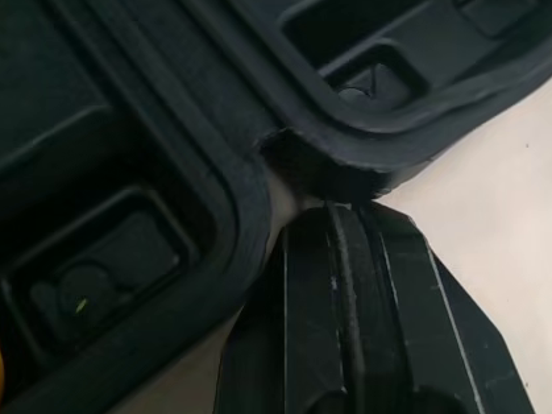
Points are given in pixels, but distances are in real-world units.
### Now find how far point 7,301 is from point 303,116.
about 6.0cm

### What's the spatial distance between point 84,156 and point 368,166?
about 4.6cm

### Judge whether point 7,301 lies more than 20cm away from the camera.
no

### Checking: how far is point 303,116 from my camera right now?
about 7.9cm

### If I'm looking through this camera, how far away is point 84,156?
about 8.6cm

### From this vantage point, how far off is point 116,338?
about 7.0cm

